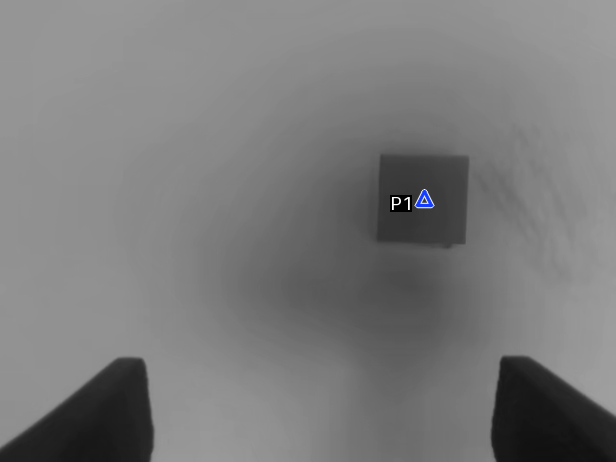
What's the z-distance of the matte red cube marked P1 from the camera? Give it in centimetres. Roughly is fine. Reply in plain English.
The depth of the matte red cube marked P1 is 27 centimetres.
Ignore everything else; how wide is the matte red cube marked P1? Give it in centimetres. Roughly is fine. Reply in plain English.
The breadth of the matte red cube marked P1 is about 4 centimetres.
